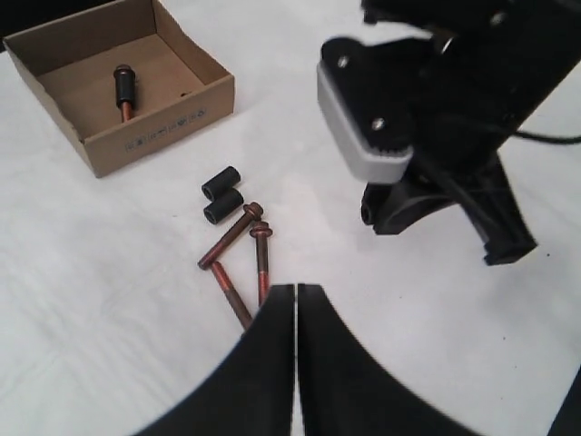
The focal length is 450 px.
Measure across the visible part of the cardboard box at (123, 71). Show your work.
Real span ≈ 15.4 cm
Endpoints: (47, 111), (189, 37)
Apparent span = √((189 − 47)² + (111 − 37)²) = 160 px
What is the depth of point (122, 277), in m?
0.360
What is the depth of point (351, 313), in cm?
37.3
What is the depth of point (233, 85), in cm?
43.5
